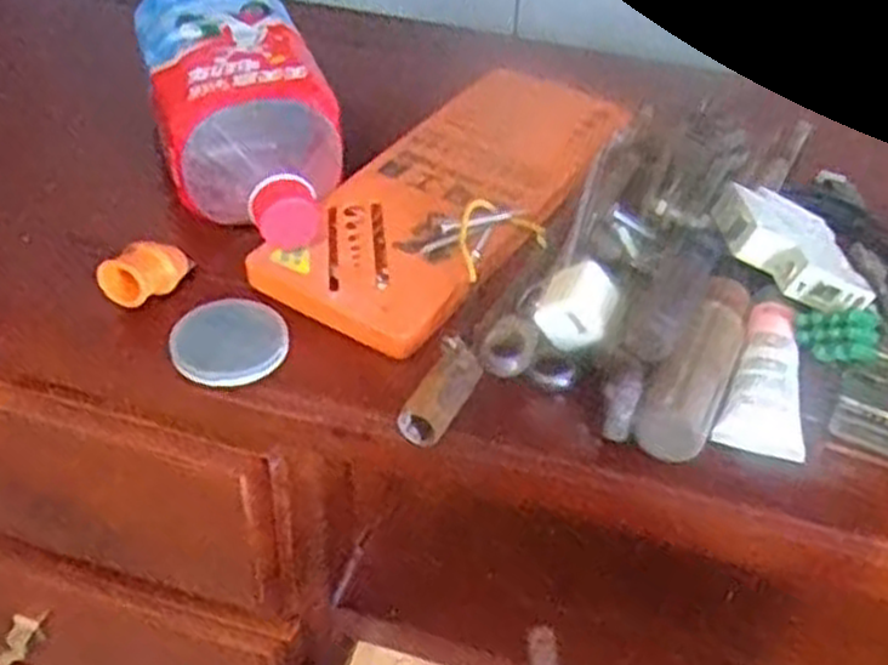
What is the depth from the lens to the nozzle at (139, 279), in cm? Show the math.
Edge pixels: (105, 296), (182, 250)
True span across the view ≈ 4.4 cm
Span in the image = sqrt((182 - 105)^2 + (296 - 250)^2) = 90 px
Focal length ≈ 950 px
Depth = focal length * true span / span in the image = 950 * 4.4 / 90 = 46.4 cm
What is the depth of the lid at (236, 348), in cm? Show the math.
Edge pixels: (167, 342), (290, 342)
True span across the view ≈ 5.8 cm
Span in the image = 290 - 167 = 123 px
Depth = focal length * true span / span in the image = 950 * 5.8 / 123 = 44.8 cm
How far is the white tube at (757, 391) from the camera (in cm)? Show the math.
Edge pixels: (790, 307), (752, 453)
True span across the view ≈ 6.8 cm
Span in the image = sqrt((790 - 752)^2 + (453 - 307)^2) = 151 px
Depth = focal length * true span / span in the image = 950 * 6.8 / 151 = 42.8 cm
